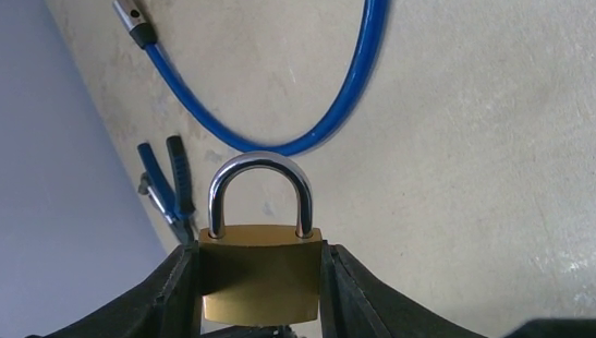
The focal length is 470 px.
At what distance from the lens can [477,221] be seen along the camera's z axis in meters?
0.294

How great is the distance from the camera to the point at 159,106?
571mm

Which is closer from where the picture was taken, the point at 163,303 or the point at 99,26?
the point at 163,303

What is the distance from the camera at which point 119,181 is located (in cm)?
76.4

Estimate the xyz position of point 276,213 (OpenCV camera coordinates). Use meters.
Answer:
(-0.022, 0.043, 0.458)

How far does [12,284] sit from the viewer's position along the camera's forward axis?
0.642 m

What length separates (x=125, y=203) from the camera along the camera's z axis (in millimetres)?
758

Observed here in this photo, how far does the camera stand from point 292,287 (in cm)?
14.4

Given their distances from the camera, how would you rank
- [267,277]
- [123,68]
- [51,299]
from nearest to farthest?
[267,277] → [123,68] → [51,299]

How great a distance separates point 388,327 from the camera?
85 mm

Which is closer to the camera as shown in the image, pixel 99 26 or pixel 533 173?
pixel 533 173

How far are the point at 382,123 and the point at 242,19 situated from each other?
0.520 ft

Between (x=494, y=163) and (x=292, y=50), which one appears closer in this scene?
(x=494, y=163)

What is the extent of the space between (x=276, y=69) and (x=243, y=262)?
26.8cm

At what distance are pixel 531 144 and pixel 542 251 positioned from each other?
0.062 metres

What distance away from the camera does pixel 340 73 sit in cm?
33.4

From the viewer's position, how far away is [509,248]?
0.932 feet

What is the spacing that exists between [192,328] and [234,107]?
33.6 cm

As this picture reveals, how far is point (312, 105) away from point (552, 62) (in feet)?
0.576

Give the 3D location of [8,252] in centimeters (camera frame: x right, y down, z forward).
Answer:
(-41.7, 12.0, 65.1)

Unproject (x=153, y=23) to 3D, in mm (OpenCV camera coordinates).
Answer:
(-160, -160, 512)

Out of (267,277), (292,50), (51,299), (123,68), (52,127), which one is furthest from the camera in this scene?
(52,127)

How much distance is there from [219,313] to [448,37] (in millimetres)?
199
